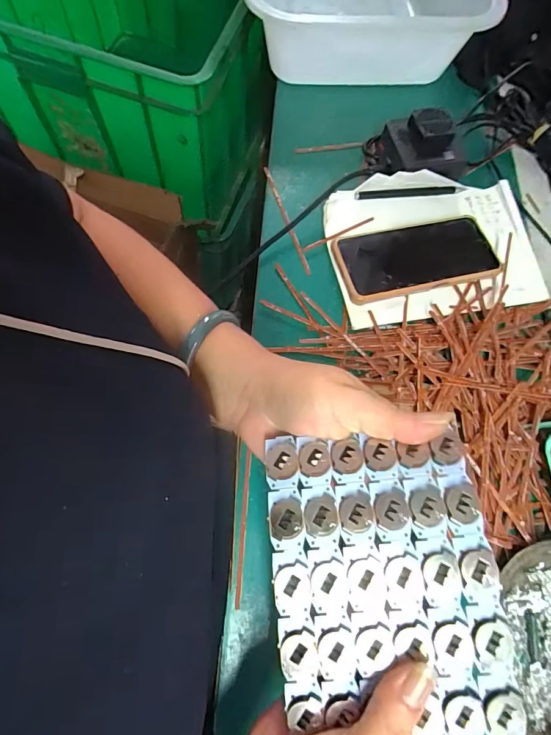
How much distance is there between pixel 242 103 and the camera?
2.552ft

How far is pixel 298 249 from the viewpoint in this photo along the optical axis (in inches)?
16.21

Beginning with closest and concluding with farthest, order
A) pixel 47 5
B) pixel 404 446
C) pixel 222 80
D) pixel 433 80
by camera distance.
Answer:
pixel 404 446
pixel 433 80
pixel 222 80
pixel 47 5

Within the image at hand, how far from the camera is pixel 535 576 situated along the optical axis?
1.023 feet

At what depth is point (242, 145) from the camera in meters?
0.881

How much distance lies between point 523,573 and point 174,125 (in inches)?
28.20

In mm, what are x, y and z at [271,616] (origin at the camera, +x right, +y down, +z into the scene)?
(-3, 187, 296)

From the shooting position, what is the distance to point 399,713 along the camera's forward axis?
169mm

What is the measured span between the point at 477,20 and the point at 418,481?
52.0cm

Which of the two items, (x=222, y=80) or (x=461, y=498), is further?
(x=222, y=80)

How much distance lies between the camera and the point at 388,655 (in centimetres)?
18.5

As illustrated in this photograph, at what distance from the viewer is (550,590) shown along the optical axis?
30.8 cm

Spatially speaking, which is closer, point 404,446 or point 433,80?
point 404,446

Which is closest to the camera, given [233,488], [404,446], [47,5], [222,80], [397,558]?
[397,558]

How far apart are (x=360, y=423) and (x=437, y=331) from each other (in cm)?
20.7

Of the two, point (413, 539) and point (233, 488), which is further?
point (233, 488)

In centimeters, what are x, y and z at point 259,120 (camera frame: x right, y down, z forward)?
(-3.5, -52.9, 84.5)

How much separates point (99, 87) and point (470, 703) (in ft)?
2.594

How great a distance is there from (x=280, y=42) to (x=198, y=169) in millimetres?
284

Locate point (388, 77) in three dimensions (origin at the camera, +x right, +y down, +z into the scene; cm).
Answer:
(14.5, -37.2, 50.6)

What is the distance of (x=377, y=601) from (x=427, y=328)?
0.262m

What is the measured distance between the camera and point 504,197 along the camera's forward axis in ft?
1.453

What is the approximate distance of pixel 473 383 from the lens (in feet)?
1.132
